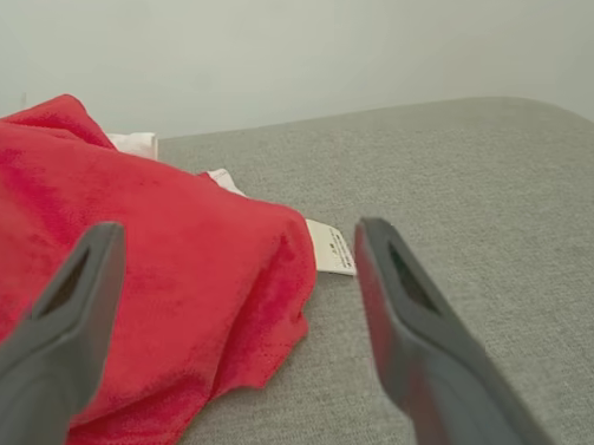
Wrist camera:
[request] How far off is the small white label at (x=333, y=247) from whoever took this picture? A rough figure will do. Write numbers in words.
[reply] twenty-nine centimetres
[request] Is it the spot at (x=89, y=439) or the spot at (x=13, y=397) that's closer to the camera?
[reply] the spot at (x=13, y=397)
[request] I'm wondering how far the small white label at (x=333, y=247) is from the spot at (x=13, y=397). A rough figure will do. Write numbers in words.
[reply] twenty-three centimetres
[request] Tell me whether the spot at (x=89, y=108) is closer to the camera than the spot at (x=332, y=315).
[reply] nope
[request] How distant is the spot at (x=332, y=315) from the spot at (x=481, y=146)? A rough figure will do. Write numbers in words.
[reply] twenty-one centimetres
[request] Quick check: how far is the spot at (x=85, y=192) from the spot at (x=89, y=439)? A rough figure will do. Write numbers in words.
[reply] ten centimetres
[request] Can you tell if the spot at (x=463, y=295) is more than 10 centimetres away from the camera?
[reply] yep
